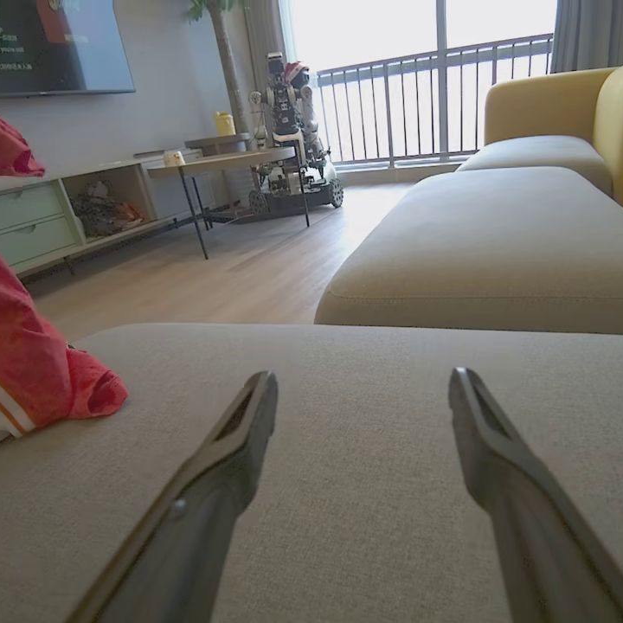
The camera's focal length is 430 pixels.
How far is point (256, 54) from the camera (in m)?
3.229
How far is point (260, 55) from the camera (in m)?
3.224
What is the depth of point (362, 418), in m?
0.294
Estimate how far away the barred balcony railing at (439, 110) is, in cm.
294.6
